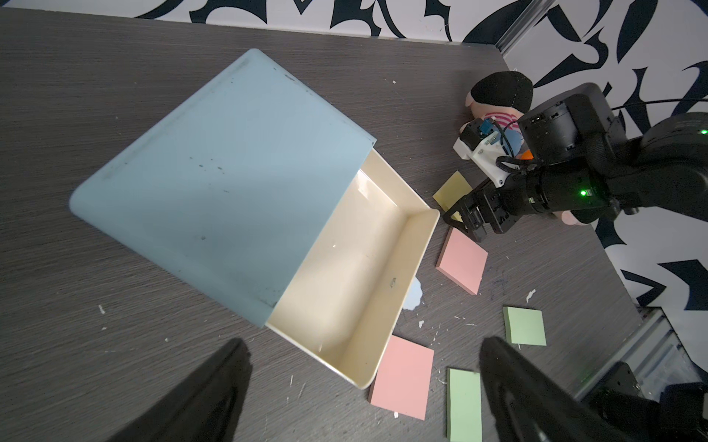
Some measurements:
Estimate the camera's range to the point at x=101, y=358. Measure in centimeters.
Around 23.9 centimetres.
How far into the scene is the point at x=422, y=311, counting from the camera, in centimeters?
Around 36.8 centimetres.
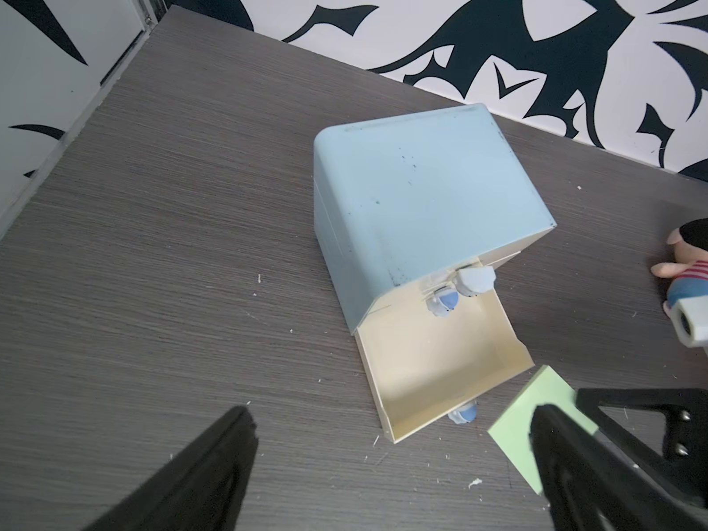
Estimate the camera's range to the point at x=130, y=358. Measure in centimeters.
Around 31.2 centimetres.
How far into the scene is the point at x=217, y=132, counting from the camera, in centimeters?
Around 42.3 centimetres.
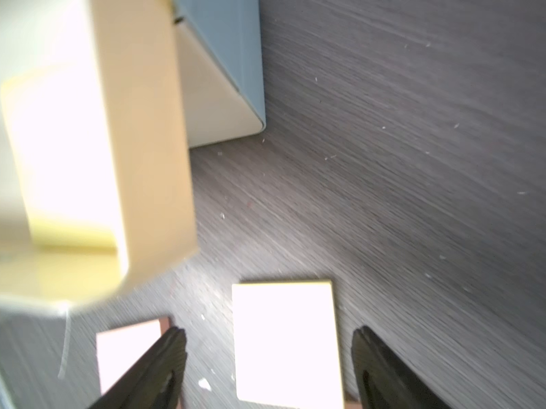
Estimate the camera's range to the point at x=482, y=320. Measure in centimeters.
Around 13.8 centimetres.
How far into the scene is the point at x=352, y=64, counting from the camera, in centimeters?
Around 18.3 centimetres.
